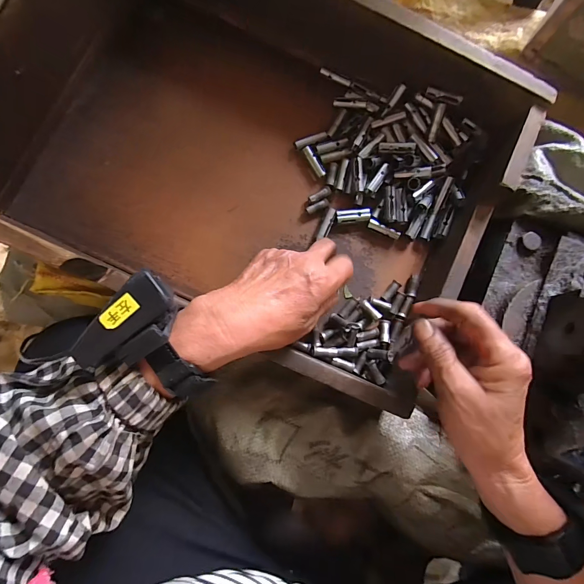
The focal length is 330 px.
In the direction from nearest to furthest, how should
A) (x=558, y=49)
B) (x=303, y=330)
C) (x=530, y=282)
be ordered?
(x=303, y=330) → (x=530, y=282) → (x=558, y=49)

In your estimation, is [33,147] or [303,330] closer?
[303,330]

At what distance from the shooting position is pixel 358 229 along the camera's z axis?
0.360m

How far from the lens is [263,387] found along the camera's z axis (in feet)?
1.152

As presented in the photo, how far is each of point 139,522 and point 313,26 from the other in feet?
1.831

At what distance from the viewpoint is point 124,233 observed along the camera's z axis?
353 millimetres

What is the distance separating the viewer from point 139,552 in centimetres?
31.8

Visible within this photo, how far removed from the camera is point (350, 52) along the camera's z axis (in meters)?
0.377

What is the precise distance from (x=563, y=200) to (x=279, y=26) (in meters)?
0.359

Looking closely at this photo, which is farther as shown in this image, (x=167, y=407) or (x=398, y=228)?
(x=398, y=228)

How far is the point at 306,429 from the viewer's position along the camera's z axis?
0.345m

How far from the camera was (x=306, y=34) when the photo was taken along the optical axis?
37.5 cm

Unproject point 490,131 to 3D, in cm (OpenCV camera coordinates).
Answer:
(20.9, -16.9, 34.6)

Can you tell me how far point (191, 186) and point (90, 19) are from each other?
17.7 cm

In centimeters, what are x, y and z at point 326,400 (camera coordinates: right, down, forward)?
(3.7, 11.6, 35.2)

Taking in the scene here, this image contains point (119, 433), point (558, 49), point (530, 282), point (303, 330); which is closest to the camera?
point (119, 433)

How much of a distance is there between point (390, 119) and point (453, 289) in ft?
0.633

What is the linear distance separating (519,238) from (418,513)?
308 millimetres

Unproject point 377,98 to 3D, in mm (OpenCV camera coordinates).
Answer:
(96, -217, 368)

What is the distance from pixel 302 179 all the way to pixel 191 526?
39.8cm

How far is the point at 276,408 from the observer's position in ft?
1.138

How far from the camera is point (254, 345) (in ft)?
0.801

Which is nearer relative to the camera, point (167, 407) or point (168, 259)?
point (167, 407)
